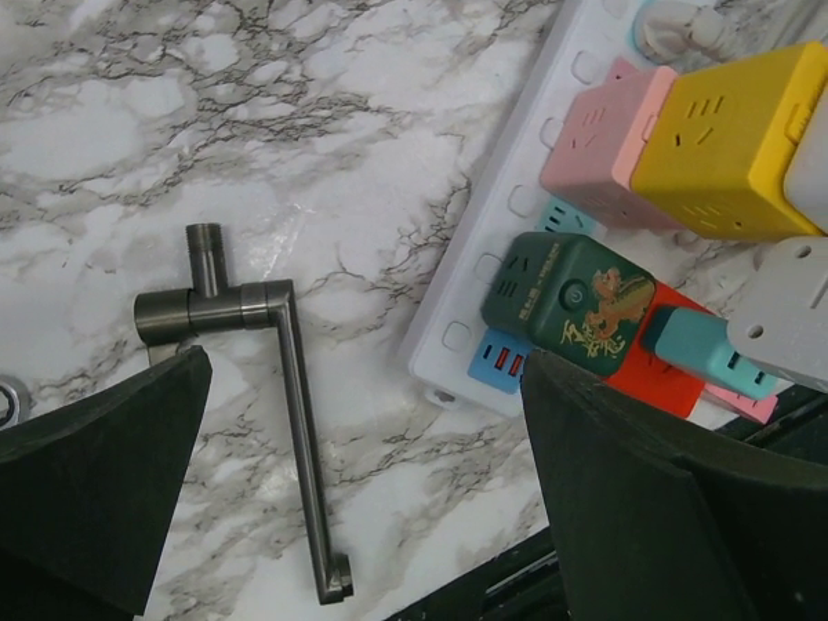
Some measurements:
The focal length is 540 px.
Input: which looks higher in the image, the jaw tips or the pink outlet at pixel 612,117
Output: the pink outlet at pixel 612,117
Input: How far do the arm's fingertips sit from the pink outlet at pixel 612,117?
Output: 19.3 centimeters
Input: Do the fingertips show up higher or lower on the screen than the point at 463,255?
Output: lower
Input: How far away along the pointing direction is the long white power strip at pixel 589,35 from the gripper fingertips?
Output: 22.4 centimeters
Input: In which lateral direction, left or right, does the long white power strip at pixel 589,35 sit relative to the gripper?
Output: right
